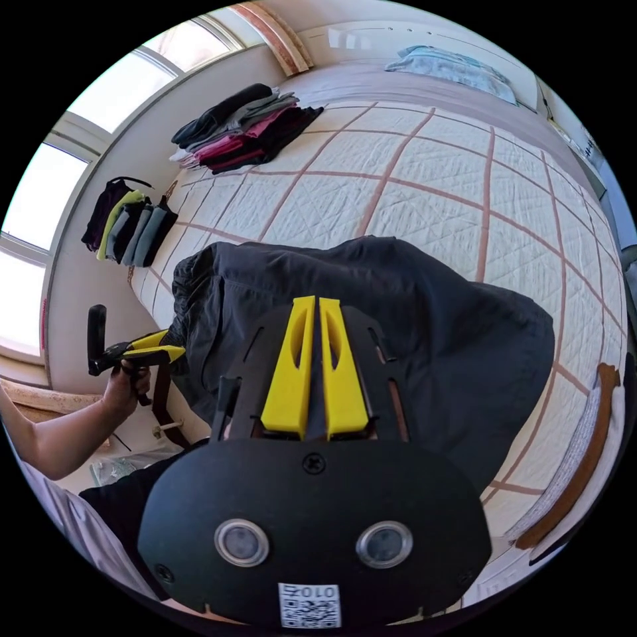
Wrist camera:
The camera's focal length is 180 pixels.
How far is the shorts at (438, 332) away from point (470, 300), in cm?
5.9 cm
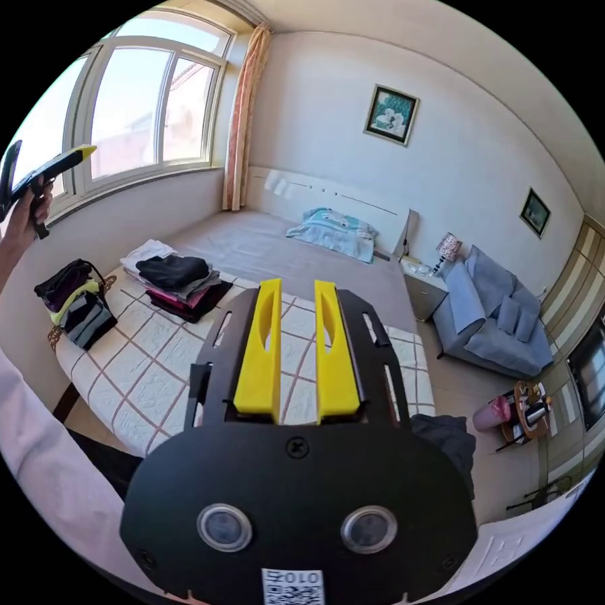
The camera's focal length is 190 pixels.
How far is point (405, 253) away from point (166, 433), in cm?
280.9 cm
